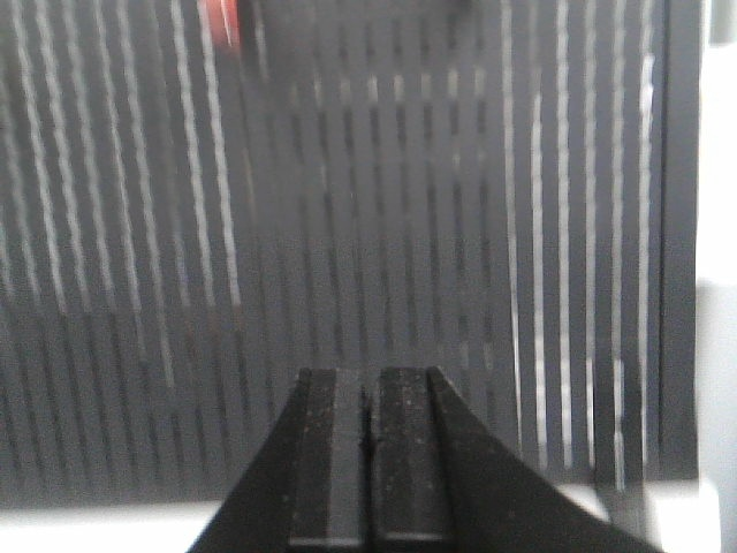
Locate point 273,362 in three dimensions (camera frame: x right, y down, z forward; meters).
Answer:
(-0.059, 0.066, 0.371)

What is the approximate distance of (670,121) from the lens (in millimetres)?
344

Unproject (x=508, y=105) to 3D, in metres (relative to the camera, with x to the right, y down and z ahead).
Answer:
(0.086, -0.093, 0.344)

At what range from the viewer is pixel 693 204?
34.9cm

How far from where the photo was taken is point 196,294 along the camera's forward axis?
367 millimetres

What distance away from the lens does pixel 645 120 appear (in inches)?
13.54

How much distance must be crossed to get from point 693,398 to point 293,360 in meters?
0.255

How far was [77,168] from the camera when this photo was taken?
0.358 m

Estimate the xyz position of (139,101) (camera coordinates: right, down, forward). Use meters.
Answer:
(-0.137, -0.097, 0.351)

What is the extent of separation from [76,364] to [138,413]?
0.051 meters

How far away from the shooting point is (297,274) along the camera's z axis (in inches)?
14.26

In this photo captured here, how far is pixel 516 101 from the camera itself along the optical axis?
0.343 m

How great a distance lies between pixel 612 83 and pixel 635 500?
26.4 centimetres

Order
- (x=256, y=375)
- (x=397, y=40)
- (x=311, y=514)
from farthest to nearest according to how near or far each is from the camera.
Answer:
(x=256, y=375)
(x=397, y=40)
(x=311, y=514)

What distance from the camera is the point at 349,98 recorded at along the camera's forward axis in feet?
1.139

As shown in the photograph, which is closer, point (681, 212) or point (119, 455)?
point (681, 212)

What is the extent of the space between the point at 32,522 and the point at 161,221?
227mm

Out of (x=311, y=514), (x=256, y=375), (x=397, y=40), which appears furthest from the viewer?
(x=256, y=375)

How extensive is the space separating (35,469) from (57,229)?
0.163 meters

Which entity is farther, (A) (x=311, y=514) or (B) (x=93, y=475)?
(B) (x=93, y=475)

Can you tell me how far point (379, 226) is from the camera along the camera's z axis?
0.356m

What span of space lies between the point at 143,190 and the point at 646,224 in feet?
1.021
